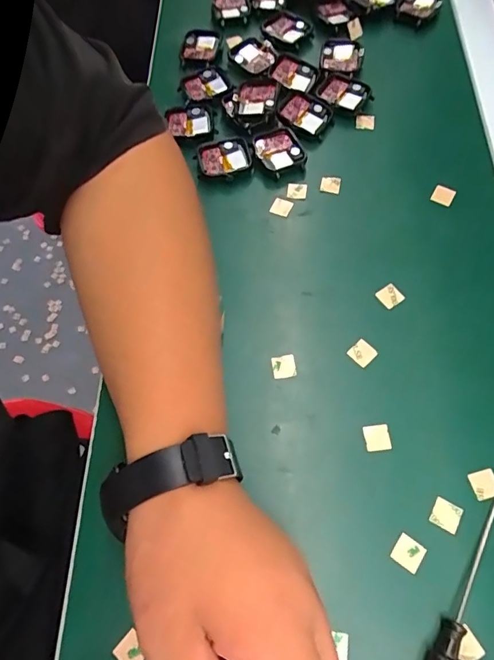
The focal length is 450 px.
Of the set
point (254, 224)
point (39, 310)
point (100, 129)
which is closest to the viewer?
point (100, 129)

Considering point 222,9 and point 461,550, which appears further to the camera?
point 222,9

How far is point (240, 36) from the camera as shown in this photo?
0.443 metres

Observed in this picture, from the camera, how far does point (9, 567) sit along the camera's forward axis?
1.138 ft

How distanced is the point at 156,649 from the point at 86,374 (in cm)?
100.1

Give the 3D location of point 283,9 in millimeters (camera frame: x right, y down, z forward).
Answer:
(36, -316, 441)

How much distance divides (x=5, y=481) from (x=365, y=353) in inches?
11.45

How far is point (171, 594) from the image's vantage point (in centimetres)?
18.6

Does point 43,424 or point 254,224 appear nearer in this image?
point 254,224

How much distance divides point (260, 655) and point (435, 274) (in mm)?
284

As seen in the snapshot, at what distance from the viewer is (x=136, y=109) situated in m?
0.279

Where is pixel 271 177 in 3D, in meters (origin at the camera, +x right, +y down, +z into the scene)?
(0.021, -0.126, 0.369)

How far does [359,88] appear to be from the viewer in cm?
39.3

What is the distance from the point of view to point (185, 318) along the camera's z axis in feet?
0.861

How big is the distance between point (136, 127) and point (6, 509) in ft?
1.005

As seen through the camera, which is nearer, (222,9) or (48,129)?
(48,129)

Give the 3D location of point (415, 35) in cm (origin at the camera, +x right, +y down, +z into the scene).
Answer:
(16.3, -28.5, 43.4)

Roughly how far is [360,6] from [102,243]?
380 mm

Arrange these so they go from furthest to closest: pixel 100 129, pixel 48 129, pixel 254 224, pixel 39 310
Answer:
pixel 39 310 → pixel 254 224 → pixel 100 129 → pixel 48 129

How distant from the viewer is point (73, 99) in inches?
9.61

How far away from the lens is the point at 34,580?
351 millimetres

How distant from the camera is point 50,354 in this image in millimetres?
1117

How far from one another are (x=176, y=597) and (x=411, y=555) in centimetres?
14.2
